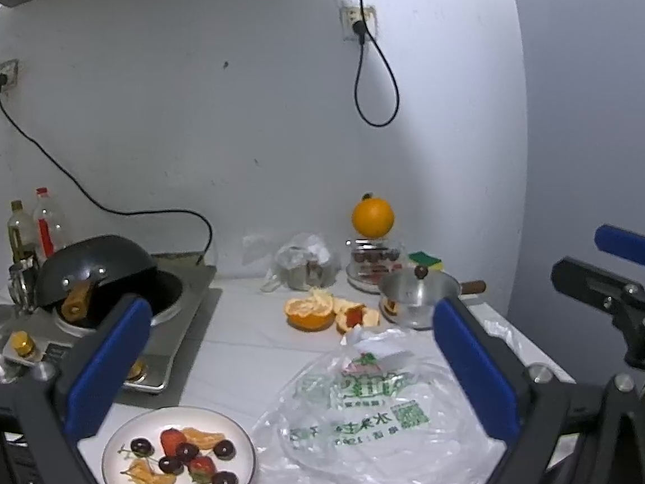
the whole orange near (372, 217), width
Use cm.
9.6cm.
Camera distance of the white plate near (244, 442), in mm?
335mm.
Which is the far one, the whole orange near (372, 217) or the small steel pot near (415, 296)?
The whole orange.
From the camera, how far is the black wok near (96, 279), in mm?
550mm.
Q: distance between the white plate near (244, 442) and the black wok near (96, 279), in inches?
15.7in.
